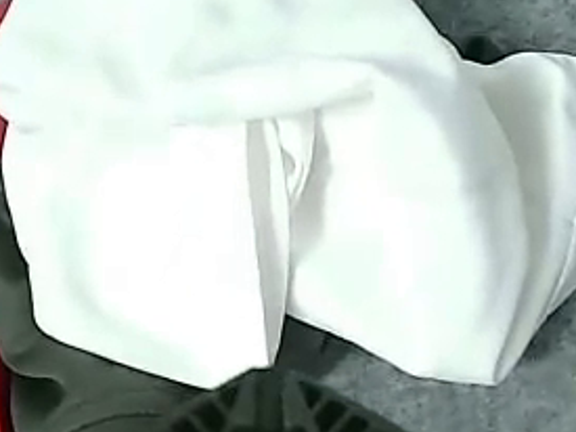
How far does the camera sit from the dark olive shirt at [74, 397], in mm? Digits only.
271
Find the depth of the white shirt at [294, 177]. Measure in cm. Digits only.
26.8
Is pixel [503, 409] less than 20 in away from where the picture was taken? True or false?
true
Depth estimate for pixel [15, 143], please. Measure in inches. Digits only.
11.7
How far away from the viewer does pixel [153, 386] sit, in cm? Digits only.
27.8
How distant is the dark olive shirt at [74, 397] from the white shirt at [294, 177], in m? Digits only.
0.088
